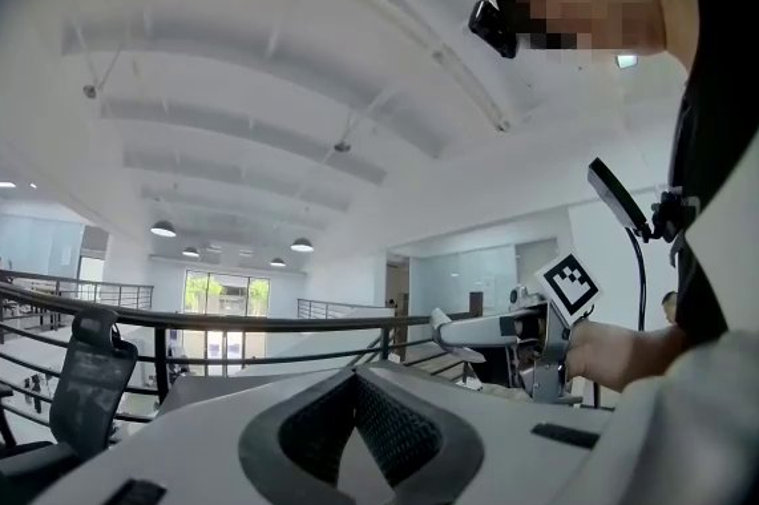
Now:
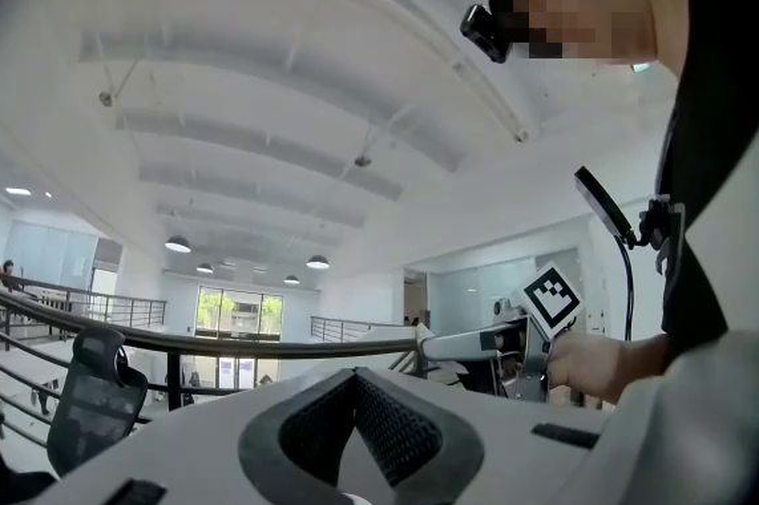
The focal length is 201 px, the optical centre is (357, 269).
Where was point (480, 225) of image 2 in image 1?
[458, 211]
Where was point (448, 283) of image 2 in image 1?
[430, 268]
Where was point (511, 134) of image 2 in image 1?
[492, 123]
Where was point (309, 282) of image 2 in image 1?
[294, 265]
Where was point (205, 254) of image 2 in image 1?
[191, 238]
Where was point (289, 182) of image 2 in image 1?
[273, 166]
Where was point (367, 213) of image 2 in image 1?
[351, 197]
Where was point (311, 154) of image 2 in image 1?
[294, 138]
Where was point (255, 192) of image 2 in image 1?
[240, 175]
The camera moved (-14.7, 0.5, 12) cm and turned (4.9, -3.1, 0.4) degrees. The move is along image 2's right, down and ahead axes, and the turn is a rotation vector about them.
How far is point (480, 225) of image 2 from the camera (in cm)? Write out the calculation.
Match in image 1: (458, 211)
Lens distortion: too large to triangulate
Depth by eye ≈ 292.3 cm
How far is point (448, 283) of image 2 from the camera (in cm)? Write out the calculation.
Match in image 1: (430, 268)
Lens distortion: small
With the camera's turn undone = (430, 268) rotated by (-4.9, 3.1, -0.4) degrees = (443, 285)
Parallax in x = 443 - 448 = -5 px, too small to triangulate
Depth by eye ≈ 545.5 cm
